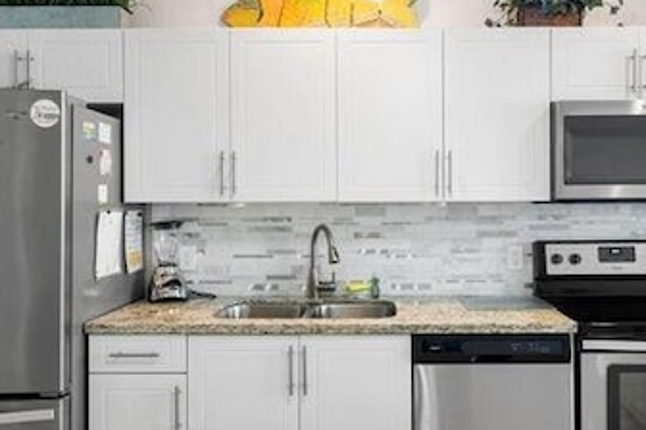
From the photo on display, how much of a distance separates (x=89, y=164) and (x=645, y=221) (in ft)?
8.12

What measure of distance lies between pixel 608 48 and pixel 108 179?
2162 millimetres

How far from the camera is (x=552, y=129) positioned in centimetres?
305

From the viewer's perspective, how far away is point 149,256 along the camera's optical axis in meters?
3.45

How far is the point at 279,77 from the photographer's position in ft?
10.3

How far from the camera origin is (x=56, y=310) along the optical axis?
2.58 m

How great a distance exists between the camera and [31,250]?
8.43ft

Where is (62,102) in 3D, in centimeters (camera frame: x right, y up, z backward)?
(-91, 39, -258)

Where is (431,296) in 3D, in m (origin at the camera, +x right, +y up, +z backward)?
(0.51, -0.38, -3.42)

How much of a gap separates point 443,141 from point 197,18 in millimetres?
1336

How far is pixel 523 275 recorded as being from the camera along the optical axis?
134 inches

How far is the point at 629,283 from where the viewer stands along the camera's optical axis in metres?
3.31

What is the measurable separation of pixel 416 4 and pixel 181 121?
1.24m

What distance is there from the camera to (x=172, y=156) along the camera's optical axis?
3.15 metres

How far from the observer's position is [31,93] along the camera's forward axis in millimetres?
2572

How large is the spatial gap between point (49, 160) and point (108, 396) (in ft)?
2.99

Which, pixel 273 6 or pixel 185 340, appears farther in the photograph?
pixel 273 6

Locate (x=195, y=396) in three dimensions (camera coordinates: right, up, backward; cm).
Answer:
(-48, -69, -278)

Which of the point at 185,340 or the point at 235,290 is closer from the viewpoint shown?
the point at 185,340

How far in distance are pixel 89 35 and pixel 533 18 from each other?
191 cm

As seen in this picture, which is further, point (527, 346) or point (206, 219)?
point (206, 219)
